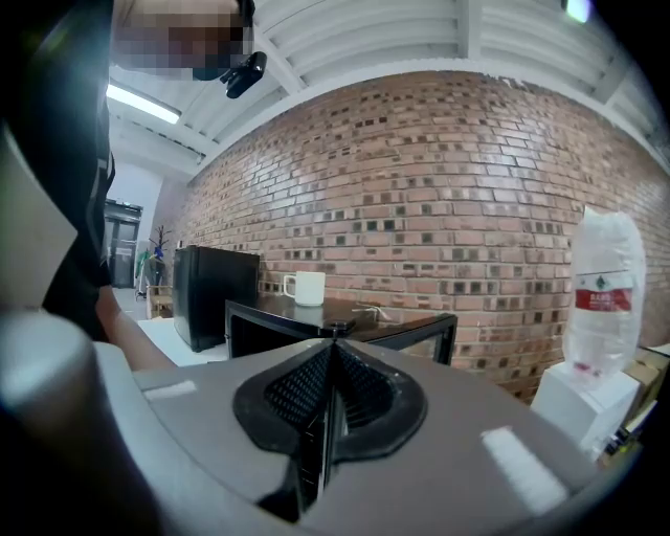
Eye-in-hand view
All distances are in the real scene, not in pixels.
Going straight from pixel x=384, y=201 to pixel x=481, y=241 covers 41 cm.
In this photo, of pixel x=370, y=166 and pixel x=209, y=154, the more distant one is pixel x=209, y=154.
The actual distance between pixel x=370, y=166 and pixel x=276, y=353 is close to 80 cm.
Between pixel x=276, y=353 and pixel x=387, y=244, the one closer to the camera is pixel x=276, y=353.
By my estimate, pixel x=384, y=201 is 63 cm from the camera.
